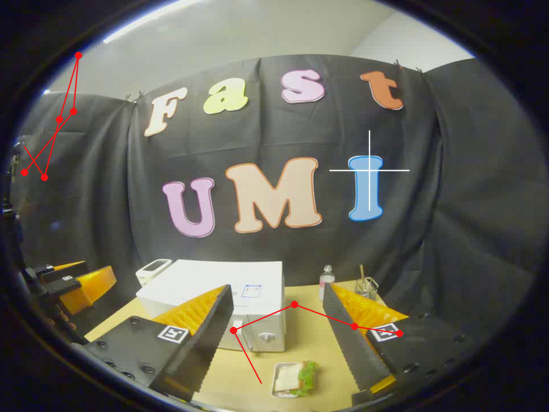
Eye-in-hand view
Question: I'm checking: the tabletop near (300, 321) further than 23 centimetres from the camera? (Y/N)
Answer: Y.

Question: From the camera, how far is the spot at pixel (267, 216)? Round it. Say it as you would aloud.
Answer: Seventy-three centimetres.

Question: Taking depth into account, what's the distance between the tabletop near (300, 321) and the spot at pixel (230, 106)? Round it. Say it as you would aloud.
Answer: One hundred two centimetres.

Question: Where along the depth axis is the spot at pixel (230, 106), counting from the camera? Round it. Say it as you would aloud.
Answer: Sixty-eight centimetres.

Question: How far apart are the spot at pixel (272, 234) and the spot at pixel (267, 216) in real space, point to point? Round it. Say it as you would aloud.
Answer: Nine centimetres.

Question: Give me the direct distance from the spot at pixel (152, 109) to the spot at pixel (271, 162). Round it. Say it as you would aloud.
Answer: Seventy-seven centimetres.

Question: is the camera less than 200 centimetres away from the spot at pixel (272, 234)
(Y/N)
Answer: Y.

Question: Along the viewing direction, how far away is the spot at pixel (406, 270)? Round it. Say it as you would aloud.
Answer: Seventy-three centimetres.

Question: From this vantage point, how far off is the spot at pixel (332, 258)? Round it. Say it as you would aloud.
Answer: Seventy-five centimetres.

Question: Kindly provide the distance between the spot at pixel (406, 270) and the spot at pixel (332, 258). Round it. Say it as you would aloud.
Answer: Forty-six centimetres.

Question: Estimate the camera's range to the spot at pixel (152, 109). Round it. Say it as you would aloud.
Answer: Sixty-nine centimetres.

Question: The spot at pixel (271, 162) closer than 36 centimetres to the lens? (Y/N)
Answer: N.

